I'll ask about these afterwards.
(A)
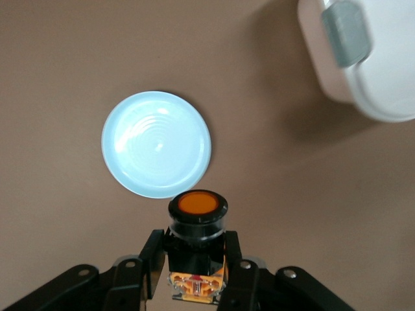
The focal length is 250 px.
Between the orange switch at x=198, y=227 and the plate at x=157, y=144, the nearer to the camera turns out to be the orange switch.
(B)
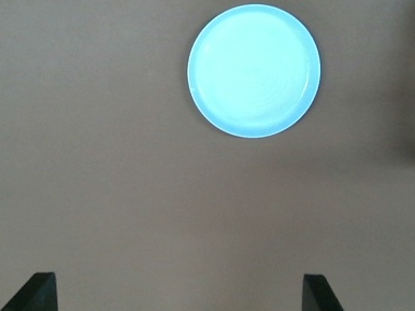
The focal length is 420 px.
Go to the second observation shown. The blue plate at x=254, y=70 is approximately 184 mm in width.
